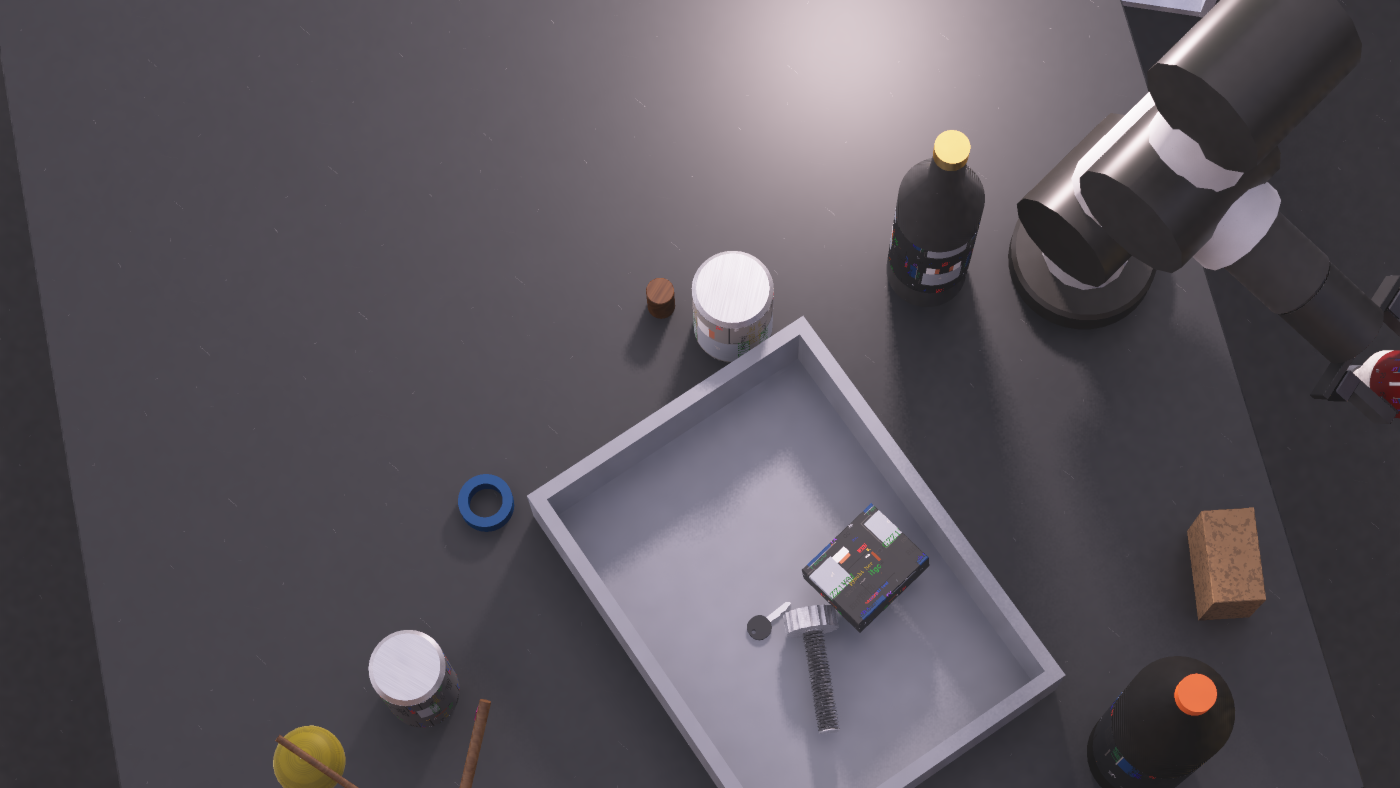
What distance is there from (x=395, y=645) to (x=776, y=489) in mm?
389

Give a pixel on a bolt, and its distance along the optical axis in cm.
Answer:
(819, 672), 221.3 cm

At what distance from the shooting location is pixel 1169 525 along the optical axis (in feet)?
7.491

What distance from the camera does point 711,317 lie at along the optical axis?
2.233 meters

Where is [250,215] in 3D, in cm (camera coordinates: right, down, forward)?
(-43.0, -17.1, 238.6)

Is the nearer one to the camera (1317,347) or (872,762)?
(1317,347)

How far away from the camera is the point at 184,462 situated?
231.5cm

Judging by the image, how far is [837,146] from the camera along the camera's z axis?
2.397 metres

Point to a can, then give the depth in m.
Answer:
(732, 304), 2.236 m

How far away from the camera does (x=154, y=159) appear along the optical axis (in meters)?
2.404

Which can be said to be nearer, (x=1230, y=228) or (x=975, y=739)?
(x=1230, y=228)

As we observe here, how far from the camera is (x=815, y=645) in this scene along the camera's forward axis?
7.286 feet

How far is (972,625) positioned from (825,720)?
0.166 metres

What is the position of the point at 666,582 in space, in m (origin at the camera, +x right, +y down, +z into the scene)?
(-0.031, 0.172, 2.272)

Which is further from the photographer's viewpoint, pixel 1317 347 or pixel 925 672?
pixel 925 672

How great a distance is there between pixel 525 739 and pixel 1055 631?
48.8 cm

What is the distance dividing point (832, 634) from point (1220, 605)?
1.133 ft

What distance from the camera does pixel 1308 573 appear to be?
3.192 meters

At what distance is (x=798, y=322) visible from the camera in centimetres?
226.7
